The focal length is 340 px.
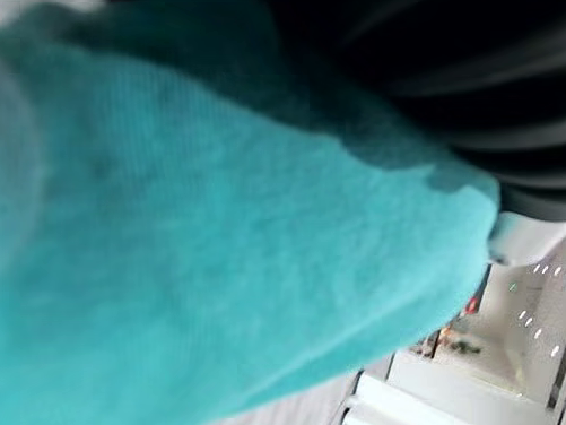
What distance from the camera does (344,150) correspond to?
71mm

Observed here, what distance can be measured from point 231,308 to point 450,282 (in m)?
0.061

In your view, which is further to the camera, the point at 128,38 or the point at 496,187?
the point at 496,187

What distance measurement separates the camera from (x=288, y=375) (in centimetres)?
9.0

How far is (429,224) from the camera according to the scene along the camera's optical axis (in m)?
0.079

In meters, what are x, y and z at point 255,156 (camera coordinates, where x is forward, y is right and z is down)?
(0.066, -0.005, -0.011)

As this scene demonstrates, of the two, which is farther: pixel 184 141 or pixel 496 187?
pixel 496 187

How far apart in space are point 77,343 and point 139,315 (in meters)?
0.011

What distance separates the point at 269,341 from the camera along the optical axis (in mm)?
78

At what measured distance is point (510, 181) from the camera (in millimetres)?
80

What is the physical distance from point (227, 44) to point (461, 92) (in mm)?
46

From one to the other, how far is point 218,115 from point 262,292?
0.121ft

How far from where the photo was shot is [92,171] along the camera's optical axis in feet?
0.203

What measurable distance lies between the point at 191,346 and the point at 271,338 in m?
0.017

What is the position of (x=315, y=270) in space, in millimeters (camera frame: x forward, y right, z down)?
(76, 7, 13)

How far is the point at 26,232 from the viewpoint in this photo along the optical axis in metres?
0.063

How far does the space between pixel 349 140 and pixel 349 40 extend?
0.062ft

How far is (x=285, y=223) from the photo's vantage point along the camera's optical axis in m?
0.070

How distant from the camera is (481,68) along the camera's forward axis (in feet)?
0.187

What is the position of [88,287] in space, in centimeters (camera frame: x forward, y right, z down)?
(6.6, -3.5, 1.4)
